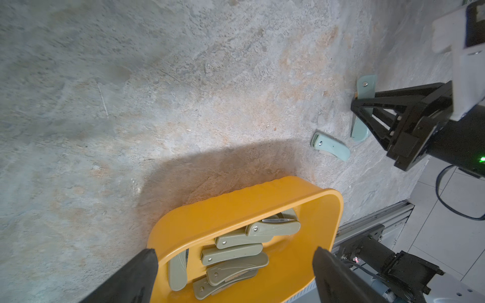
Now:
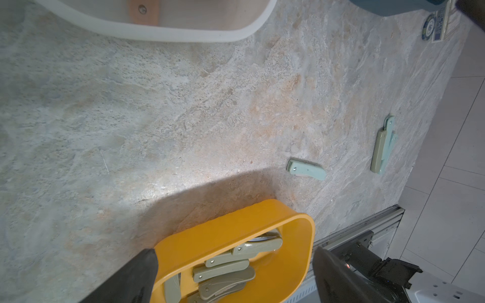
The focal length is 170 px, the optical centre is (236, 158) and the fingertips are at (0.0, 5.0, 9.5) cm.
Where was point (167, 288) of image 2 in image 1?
[172, 270]
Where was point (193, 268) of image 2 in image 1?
[202, 248]
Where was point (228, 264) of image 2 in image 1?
[240, 248]
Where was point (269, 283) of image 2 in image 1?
[283, 271]
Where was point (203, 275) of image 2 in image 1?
[213, 258]
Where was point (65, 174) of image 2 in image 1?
[50, 109]
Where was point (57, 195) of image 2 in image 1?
[40, 138]
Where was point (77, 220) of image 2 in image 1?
[66, 175]
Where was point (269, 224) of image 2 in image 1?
[291, 200]
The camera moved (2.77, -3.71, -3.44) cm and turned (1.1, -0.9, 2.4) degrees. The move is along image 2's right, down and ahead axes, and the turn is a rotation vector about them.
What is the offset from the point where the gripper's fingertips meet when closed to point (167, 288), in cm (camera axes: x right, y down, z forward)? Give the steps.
Same point in image 1: (172, 270)
Lens distortion: small
Without the rotation = (172, 270) rotated by (-1.1, 0.9, -2.4) degrees = (179, 277)
Disparity in x = 179 − 167 = 12 px
Pixels from centre = 179 − 236 = -57 px
Depth = (focal length × move right − pixels from centre × move ahead) ÷ disparity = (170 × 2.77 − (-57) × (-3.44)) ÷ 12 = (470.9 − 196.08) ÷ 12 = 274.82 ÷ 12 = 22.9 cm
Right of the camera ≈ -9.2 cm
Down from the camera ≈ 16.5 cm
Offset = (right, down, depth) − fingertips = (-9.2, 16.5, 22.9) − (0.0, 5.0, 9.5) = (-9.2, 11.5, 13.4) cm
Between the fingers? no
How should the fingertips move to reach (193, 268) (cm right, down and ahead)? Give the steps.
Same point in image 1: (202, 248)
Lens distortion: small
Without the rotation = (202, 248) rotated by (-1.1, 0.9, -2.4) degrees = (208, 253)
Disparity in x = 208 − 193 = 15 px
Pixels from centre = 208 − 236 = -28 px
Depth = (focal length × move right − pixels from centre × move ahead) ÷ disparity = (170 × 2.77 − (-28) × (-3.44)) ÷ 15 = (470.9 − 96.32) ÷ 15 = 374.58 ÷ 15 = 25.0 cm
Right of the camera ≈ -6.2 cm
Down from the camera ≈ 15.1 cm
Offset = (right, down, depth) − fingertips = (-6.2, 15.1, 25.0) − (0.0, 5.0, 9.5) = (-6.2, 10.1, 15.5) cm
Between the fingers? no
